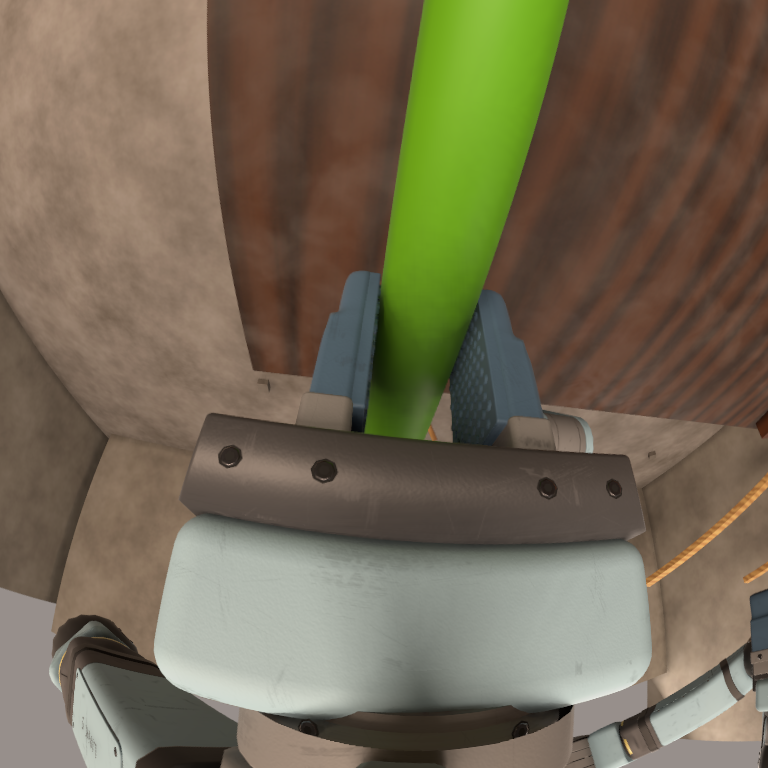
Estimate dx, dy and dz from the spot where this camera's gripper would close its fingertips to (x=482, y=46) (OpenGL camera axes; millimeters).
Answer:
(6, 40, 84)

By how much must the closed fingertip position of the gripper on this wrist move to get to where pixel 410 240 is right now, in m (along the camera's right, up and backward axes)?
(-0.006, 0.013, 0.044)

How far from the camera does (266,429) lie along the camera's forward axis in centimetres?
6.7

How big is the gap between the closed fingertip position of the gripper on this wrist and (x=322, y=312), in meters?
0.161

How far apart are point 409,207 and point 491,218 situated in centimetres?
1.9

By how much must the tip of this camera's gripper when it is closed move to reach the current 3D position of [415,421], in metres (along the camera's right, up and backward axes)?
(0.000, -0.037, -0.011)

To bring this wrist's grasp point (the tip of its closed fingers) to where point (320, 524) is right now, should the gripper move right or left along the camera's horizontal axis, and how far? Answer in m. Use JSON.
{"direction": "left", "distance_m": 0.023}

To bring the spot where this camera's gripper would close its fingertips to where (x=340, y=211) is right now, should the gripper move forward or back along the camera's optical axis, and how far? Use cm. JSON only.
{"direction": "forward", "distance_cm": 7.8}

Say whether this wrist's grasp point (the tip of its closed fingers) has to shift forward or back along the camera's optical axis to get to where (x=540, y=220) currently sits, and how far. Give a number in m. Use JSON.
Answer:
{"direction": "forward", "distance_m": 0.071}

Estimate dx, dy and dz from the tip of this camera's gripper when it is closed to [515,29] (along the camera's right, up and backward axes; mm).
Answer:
(12, 42, 88)

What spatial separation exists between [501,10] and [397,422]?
0.131 m

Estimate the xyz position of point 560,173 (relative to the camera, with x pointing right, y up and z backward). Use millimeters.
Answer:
(103, 123, -173)

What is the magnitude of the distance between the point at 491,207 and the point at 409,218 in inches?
0.77

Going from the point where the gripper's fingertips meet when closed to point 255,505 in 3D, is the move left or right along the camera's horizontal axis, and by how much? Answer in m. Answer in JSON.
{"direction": "left", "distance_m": 0.034}

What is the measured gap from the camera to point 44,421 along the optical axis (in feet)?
4.141

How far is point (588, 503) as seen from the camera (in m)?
0.064

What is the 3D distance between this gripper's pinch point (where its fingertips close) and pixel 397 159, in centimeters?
11.5

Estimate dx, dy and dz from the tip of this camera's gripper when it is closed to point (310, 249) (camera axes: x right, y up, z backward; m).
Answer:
(-0.061, 0.067, -0.101)

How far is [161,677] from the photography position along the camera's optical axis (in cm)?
14.0

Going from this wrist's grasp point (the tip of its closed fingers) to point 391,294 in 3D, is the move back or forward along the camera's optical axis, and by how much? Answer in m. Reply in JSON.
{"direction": "back", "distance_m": 0.028}
